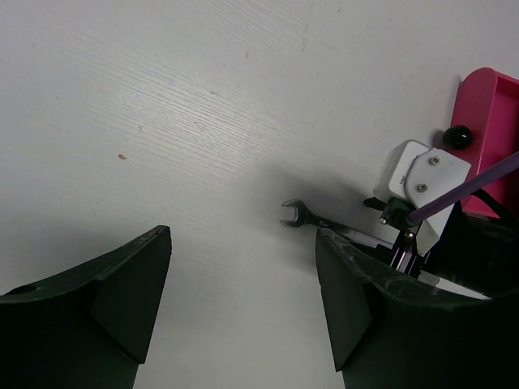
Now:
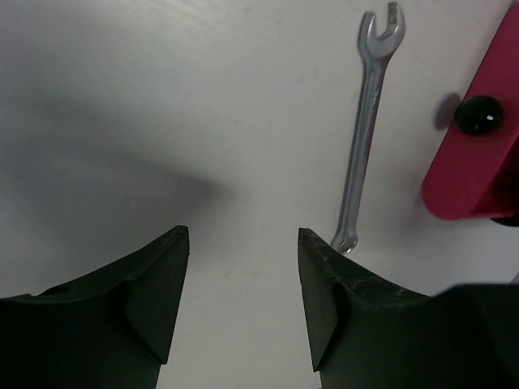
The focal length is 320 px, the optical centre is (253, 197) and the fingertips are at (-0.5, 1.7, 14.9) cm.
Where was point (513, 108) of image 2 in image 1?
[477, 130]
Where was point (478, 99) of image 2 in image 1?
[455, 127]
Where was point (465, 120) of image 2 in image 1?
[450, 140]
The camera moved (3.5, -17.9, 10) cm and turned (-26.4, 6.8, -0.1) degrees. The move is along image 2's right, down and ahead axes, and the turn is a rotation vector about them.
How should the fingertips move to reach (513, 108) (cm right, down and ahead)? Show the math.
In image 1: (477, 130)
Lens distortion: small
Corrected for the turn = (477, 130) rotated by (26.4, -6.8, 0.1) degrees = (467, -40)
Parallax in y = -40 - 108 = -148 px
Pixels from centre = -40 - 197 = -237 px
Depth = (focal length * move down - pixels from centre * move ahead) / parallax = (320 * (-17.9) - (-237) * 10) / (-148) = (-5728 - (-2370)) / (-148) = -3358 / (-148) = 22.7 cm
Right of the camera ≈ 18.8 cm
Down from the camera ≈ -6.4 cm
Offset = (right, down, depth) - fingertips = (18.8, -6.4, 22.7) - (-0.5, 1.7, 14.9) = (19.3, -8.1, 7.8) cm
Between the fingers? no
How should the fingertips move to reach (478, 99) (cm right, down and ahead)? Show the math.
In image 1: (455, 127)
Lens distortion: small
Corrected for the turn = (455, 127) rotated by (26.4, -6.8, 0.1) degrees = (445, -46)
Parallax in y = -46 - 99 = -145 px
Pixels from centre = -46 - 197 = -243 px
Depth = (focal length * move down - pixels from centre * move ahead) / parallax = (320 * (-17.9) - (-243) * 10) / (-145) = (-5728 - (-2430)) / (-145) = -3298 / (-145) = 22.7 cm
Right of the camera ≈ 16.2 cm
Down from the camera ≈ -7.1 cm
Offset = (right, down, depth) - fingertips = (16.2, -7.1, 22.7) - (-0.5, 1.7, 14.9) = (16.7, -8.8, 7.8) cm
Between the fingers? no
